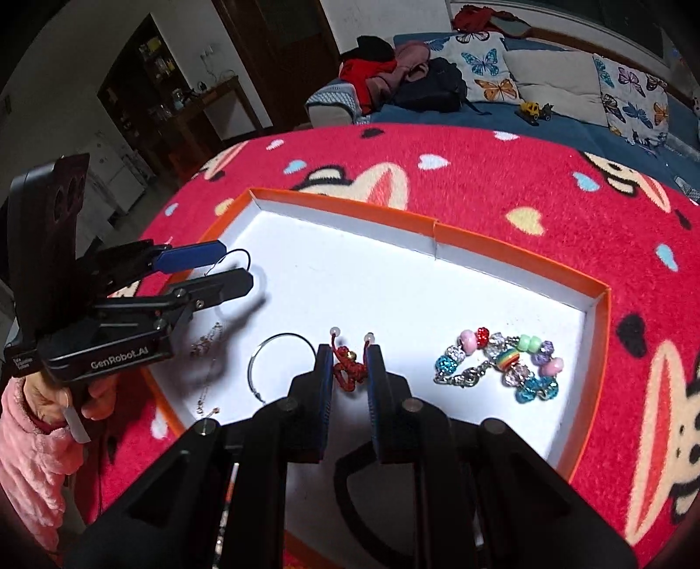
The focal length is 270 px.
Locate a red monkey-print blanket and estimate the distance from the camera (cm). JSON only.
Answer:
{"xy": [481, 175], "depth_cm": 20.8}

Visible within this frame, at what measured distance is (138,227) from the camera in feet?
7.812

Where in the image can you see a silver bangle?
[280,339]

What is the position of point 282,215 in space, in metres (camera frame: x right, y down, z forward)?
(-0.065, -0.067, 0.241)

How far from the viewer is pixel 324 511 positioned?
0.104 metres

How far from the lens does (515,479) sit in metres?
0.043

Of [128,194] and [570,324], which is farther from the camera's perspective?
[128,194]

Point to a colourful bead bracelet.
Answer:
(503, 359)

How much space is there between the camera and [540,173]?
0.191 meters

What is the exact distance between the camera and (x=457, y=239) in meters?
0.149

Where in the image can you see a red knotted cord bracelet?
(348, 370)

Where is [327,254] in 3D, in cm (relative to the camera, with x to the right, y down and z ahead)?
(-1.8, -2.3, 19.8)

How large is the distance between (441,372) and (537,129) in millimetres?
1185

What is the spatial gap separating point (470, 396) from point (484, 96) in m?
1.419

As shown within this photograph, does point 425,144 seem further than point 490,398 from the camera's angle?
Yes

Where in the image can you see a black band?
[343, 476]

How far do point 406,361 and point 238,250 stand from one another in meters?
0.179

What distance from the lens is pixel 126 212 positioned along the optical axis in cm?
291.4

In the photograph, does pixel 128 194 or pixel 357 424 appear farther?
pixel 128 194

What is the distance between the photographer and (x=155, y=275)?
0.274 metres

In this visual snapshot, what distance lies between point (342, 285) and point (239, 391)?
101mm

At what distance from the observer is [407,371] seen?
13.7 cm
